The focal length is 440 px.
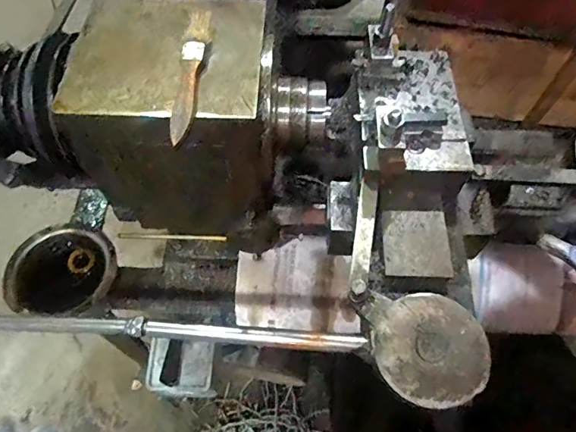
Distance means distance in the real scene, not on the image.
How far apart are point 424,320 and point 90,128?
34.5 centimetres

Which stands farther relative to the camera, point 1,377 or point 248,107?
point 1,377

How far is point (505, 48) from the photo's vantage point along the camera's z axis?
24.48 inches

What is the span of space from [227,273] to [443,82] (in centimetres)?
37.2

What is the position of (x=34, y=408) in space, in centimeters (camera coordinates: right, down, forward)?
(-67.8, 51.6, 117.2)

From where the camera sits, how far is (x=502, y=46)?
2.034 ft

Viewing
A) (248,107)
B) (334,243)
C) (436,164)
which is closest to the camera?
(248,107)

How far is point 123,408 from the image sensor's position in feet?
4.054

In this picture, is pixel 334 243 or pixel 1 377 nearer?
pixel 334 243

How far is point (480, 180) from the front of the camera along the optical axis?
511mm

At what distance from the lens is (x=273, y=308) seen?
0.599 metres

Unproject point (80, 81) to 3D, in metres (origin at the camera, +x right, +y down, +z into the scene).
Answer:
(-0.183, -0.119, 0.388)

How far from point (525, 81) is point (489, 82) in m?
0.050

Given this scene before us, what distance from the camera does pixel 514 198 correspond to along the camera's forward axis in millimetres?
557

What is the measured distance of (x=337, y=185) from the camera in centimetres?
51.2

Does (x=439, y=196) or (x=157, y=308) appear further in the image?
(x=157, y=308)

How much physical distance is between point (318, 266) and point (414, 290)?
0.528ft

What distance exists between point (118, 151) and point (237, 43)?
5.88 inches

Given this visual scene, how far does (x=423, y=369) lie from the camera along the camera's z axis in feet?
1.278

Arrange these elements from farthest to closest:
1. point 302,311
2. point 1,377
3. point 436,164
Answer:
point 1,377 → point 302,311 → point 436,164

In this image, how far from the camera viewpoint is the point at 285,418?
115.4cm

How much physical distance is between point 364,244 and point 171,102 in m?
0.225

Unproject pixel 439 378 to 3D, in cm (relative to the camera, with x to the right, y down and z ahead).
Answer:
(13.2, 14.1, 38.6)
